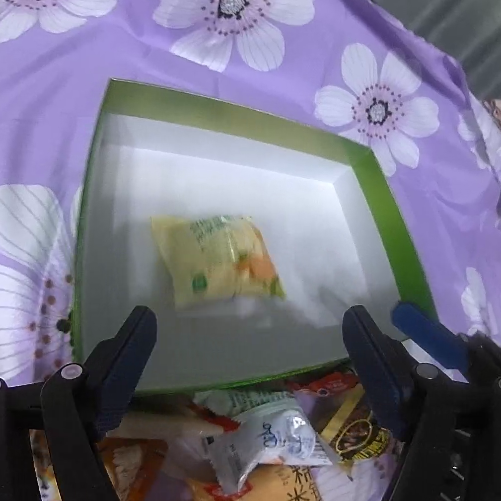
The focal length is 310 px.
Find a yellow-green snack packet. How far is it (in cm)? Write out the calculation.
Position in the image: (216, 257)
Edge pixels: (163, 263), (268, 252)
Size in pixels = √((268 - 163)² + (263 - 252)²) = 106 px
Actual size ≈ 7.4 cm
Depth = focal length × actual size / size in pixels = 310 × 7.4 / 106 = 21.6 cm
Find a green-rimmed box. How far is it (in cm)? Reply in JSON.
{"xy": [379, 192], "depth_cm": 29.7}
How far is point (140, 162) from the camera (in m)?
0.245
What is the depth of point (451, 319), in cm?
35.3
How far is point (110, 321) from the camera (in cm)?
17.5
